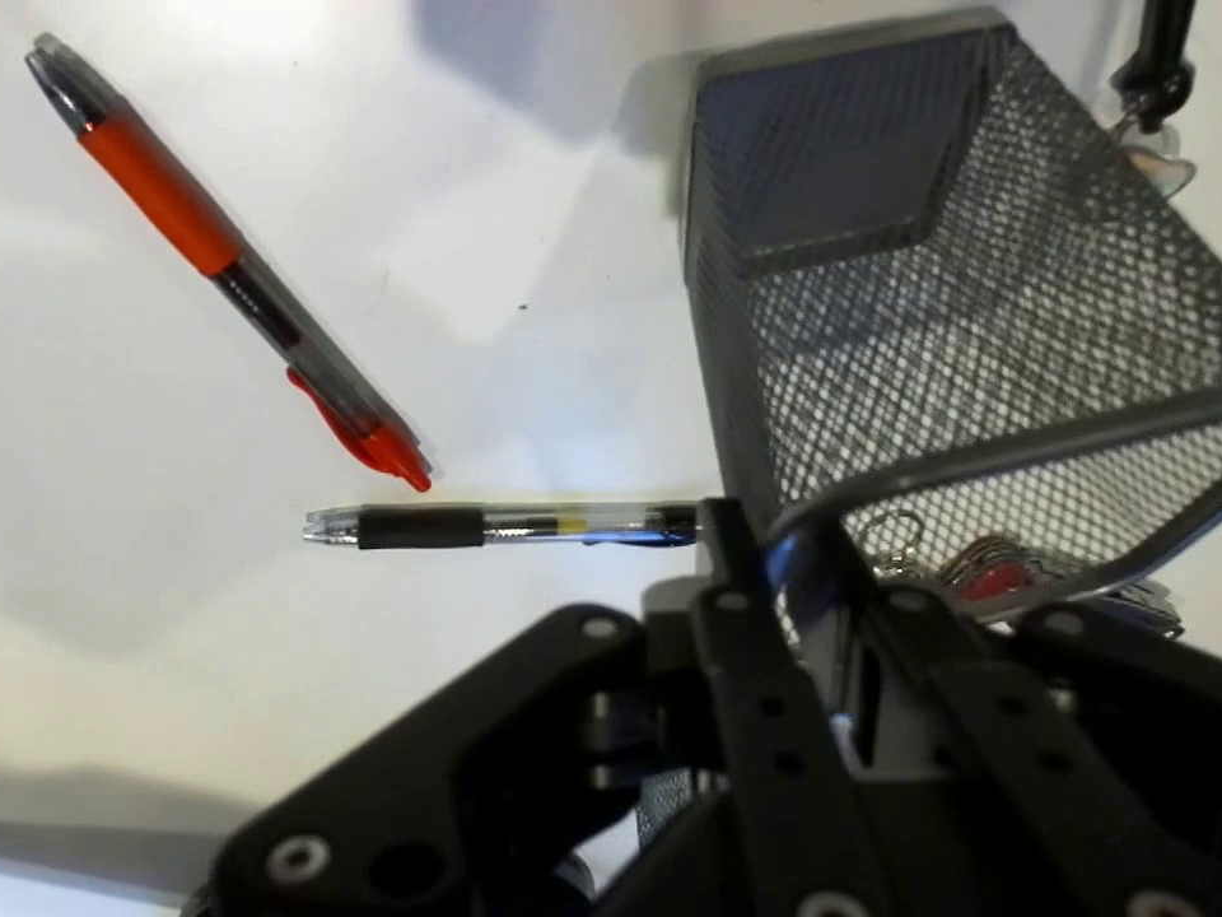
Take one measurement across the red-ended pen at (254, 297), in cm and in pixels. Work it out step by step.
True span ≈ 14.4 cm
Edges: (34, 45), (423, 490)
Span in pixels = √((423 - 34)² + (490 - 45)²) = 591 px
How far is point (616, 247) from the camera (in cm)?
25.0
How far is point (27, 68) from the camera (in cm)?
19.7
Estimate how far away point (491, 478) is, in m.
0.296
